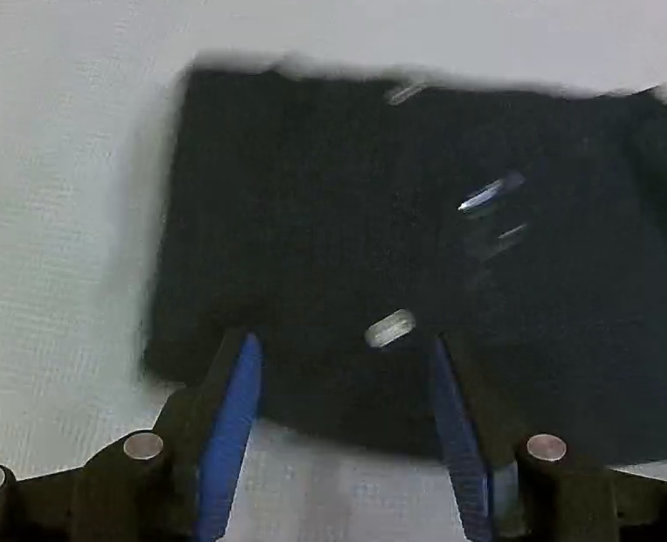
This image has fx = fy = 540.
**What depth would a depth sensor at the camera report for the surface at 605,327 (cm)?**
About 25.0 cm

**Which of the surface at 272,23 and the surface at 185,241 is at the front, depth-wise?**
The surface at 185,241

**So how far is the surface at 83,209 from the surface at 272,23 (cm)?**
About 17.5 cm

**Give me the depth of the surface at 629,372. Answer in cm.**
About 24.1 cm

